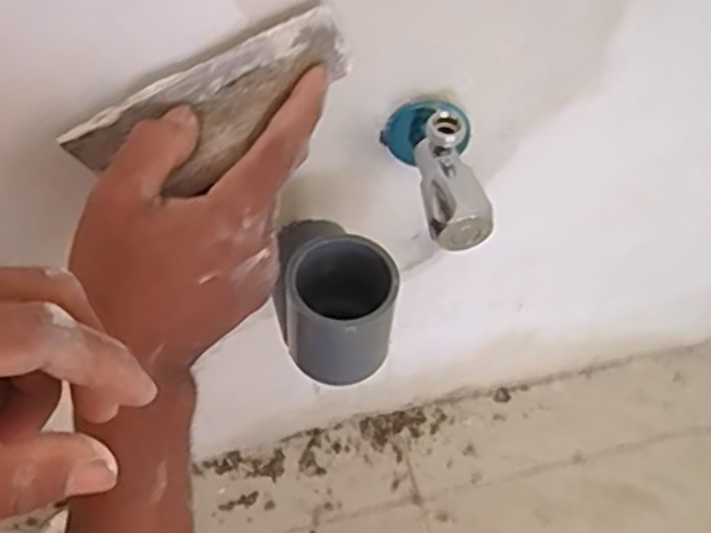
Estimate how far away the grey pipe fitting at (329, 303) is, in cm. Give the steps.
Edges: (335, 223), (335, 386)
Physical size ≈ 8.6 cm
Size in pixels = 386 − 223 = 163 px
Focal length ≈ 750 px
Distance from the camera = focal length × physical size / size in pixels = 750 × 8.6 / 163 = 39.6 cm
